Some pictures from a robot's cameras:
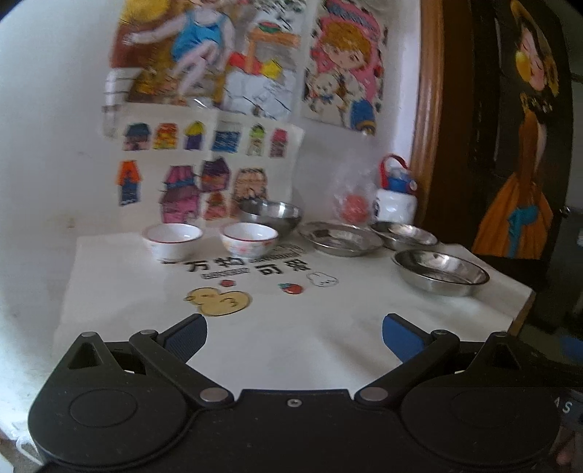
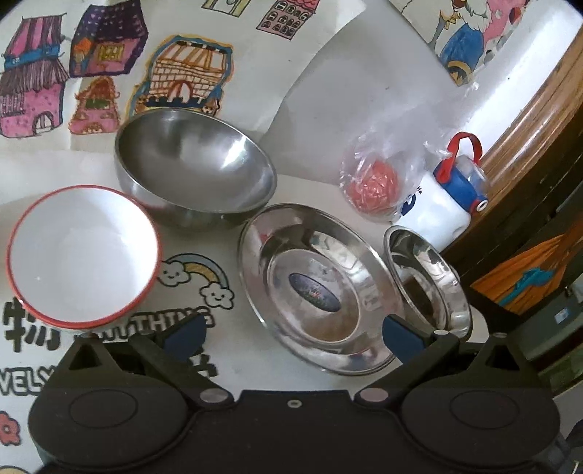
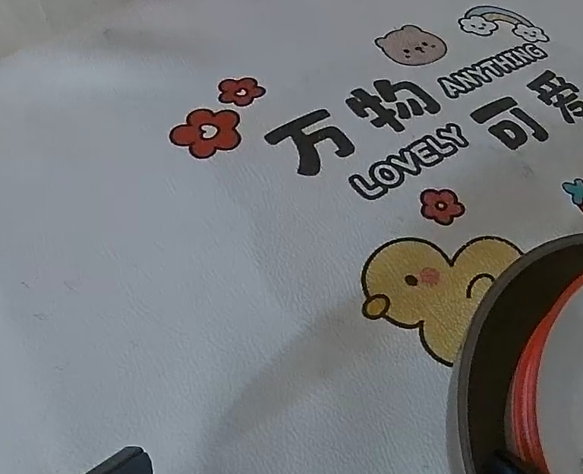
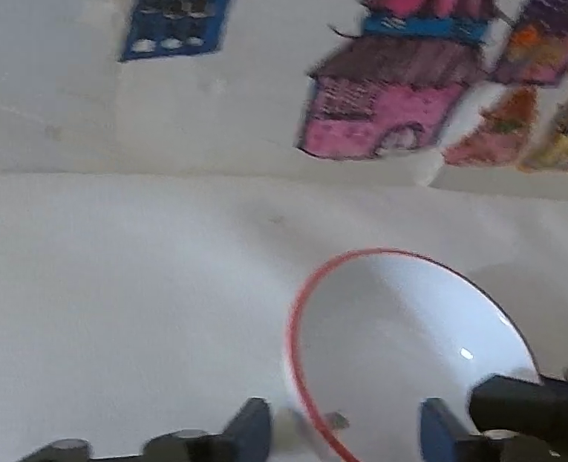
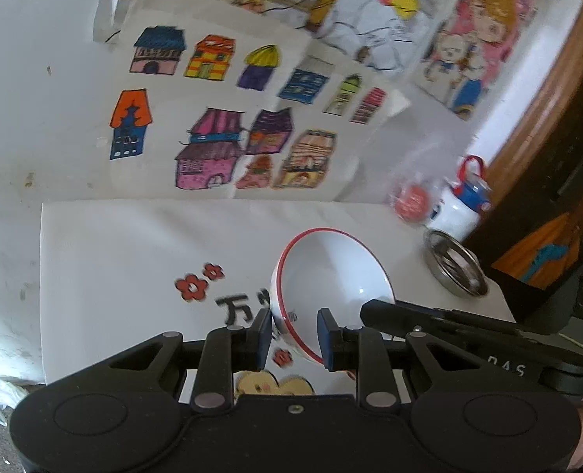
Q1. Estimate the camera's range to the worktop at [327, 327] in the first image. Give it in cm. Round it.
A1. 27 cm

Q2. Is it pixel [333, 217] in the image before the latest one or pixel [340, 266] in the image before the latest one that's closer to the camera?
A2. Pixel [340, 266] in the image before the latest one

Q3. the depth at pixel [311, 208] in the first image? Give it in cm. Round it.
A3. 65 cm

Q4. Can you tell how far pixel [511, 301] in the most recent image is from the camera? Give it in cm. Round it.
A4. 105 cm

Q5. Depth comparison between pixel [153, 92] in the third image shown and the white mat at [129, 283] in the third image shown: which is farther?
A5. Pixel [153, 92] in the third image shown

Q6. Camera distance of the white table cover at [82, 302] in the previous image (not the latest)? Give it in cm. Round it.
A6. 18 cm

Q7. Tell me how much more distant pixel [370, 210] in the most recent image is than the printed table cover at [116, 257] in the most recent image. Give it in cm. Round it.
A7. 28 cm

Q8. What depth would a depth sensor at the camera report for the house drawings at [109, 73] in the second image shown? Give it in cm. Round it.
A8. 14 cm

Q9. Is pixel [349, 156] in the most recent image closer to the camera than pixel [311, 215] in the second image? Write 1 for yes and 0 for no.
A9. 0

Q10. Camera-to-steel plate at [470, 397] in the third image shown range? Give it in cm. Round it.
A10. 13 cm

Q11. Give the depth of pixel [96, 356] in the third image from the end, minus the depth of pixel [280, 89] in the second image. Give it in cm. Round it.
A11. -4 cm

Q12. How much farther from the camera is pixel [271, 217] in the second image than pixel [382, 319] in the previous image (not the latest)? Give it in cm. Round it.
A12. 4 cm

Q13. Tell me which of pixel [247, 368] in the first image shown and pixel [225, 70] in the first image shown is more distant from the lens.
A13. Pixel [225, 70] in the first image shown

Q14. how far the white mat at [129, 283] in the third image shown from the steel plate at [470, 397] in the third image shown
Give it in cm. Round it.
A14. 13 cm

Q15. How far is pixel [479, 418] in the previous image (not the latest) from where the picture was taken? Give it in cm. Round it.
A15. 16 cm

